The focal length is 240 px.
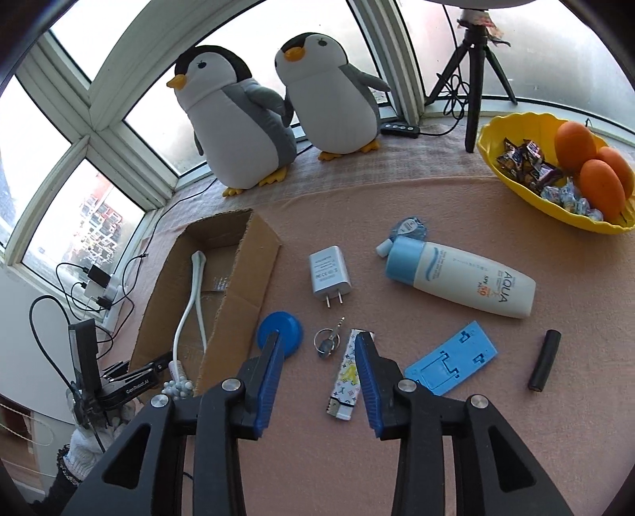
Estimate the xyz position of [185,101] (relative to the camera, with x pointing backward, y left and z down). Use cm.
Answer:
(-28.2, 21.9, -28.9)

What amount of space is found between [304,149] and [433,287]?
14.47 inches

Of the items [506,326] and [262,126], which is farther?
[262,126]

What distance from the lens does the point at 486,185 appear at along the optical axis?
9.15 inches

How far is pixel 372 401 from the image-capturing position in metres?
0.076

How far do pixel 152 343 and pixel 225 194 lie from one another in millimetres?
318

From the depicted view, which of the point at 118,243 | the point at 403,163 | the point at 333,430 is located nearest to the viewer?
the point at 333,430

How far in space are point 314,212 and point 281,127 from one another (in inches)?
6.96

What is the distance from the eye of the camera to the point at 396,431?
64 millimetres

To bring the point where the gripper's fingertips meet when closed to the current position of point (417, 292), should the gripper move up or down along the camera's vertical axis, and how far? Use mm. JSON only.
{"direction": "up", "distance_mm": 22}

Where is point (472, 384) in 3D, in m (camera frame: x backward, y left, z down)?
(-0.157, -0.125, 0.088)

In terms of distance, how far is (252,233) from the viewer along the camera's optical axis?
0.857 ft

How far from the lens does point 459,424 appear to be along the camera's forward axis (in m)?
0.061

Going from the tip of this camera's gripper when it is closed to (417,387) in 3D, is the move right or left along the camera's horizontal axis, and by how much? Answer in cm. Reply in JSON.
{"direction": "right", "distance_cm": 3.3}

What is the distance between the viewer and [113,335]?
43.8 cm

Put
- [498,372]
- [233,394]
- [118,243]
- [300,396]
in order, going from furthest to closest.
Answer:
[118,243], [300,396], [498,372], [233,394]

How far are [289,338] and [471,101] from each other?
1.229 ft

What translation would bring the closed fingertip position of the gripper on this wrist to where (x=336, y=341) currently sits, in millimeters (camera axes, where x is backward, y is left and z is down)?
(-96, -15, 24)

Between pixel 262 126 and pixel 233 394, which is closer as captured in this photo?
pixel 233 394

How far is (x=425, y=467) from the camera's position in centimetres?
4.3

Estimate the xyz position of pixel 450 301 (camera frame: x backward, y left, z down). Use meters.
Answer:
(-0.198, -0.118, 0.022)

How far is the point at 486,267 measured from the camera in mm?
172

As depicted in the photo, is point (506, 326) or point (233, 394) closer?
point (233, 394)

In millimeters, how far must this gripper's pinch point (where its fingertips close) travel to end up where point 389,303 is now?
114

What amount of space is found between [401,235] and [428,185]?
0.314 ft

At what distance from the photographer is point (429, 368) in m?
0.176

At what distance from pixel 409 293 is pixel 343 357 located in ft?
0.279
